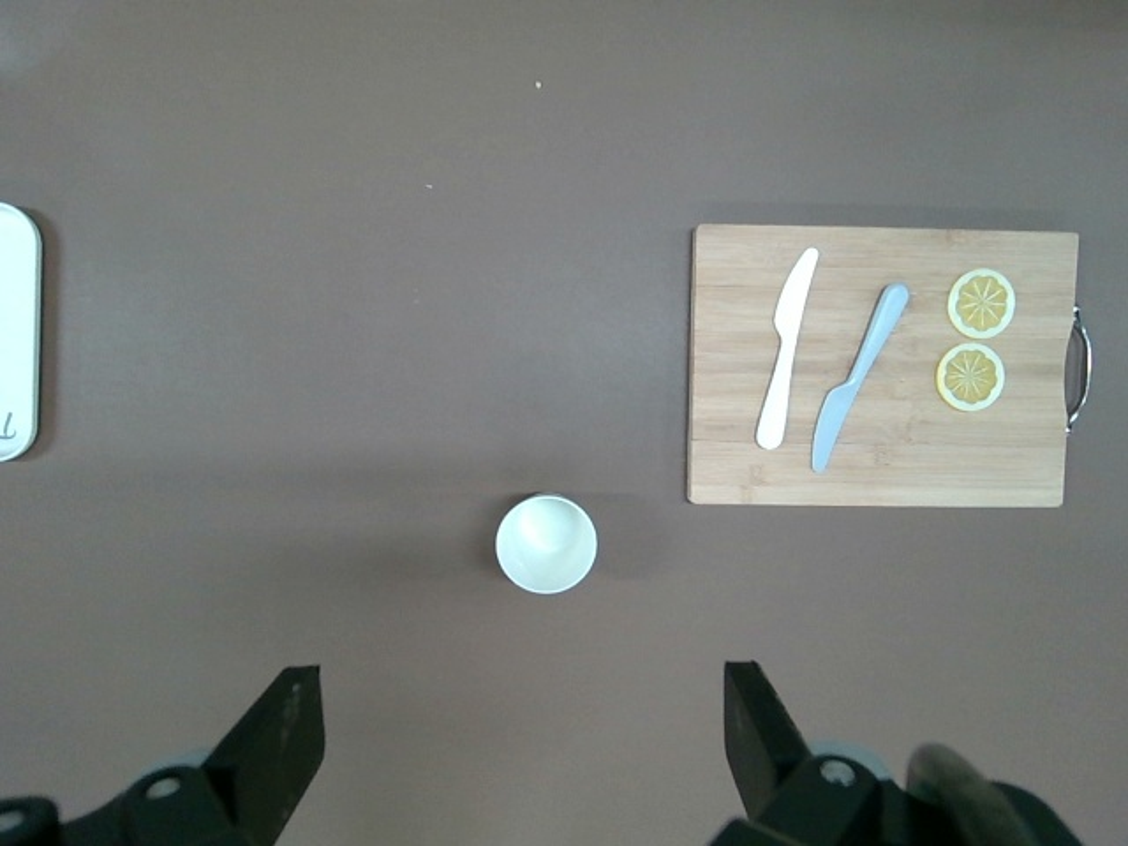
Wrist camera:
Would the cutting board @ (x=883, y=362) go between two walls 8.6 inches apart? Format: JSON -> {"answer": false}
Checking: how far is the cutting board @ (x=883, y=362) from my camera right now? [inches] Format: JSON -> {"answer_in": 23.1}
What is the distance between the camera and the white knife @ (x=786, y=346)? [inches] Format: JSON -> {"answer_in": 22.9}
